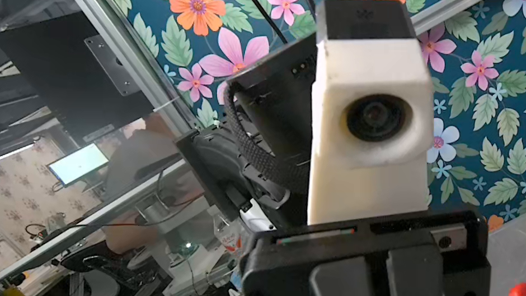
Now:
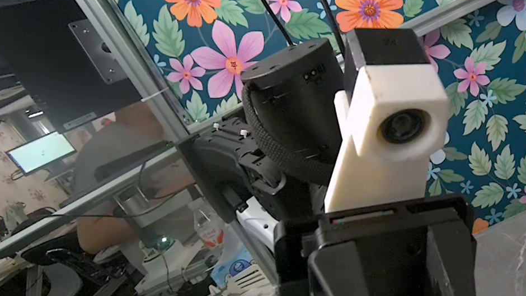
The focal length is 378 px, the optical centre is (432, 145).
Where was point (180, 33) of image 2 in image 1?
[187, 42]
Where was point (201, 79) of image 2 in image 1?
[210, 86]
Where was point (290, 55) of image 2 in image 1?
moved
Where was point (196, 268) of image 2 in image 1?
[219, 272]
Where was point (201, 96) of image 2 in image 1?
[211, 103]
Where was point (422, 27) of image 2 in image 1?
[426, 22]
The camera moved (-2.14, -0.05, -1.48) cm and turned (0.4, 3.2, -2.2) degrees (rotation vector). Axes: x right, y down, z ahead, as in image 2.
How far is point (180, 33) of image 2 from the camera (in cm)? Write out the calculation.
Match in image 1: (187, 42)
Lens distortion: small, but non-square pixels can throw off triangulation
Depth: about 64.4 cm
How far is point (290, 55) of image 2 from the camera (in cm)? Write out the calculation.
Match in image 1: it moved, so can't triangulate
Depth: about 23.3 cm
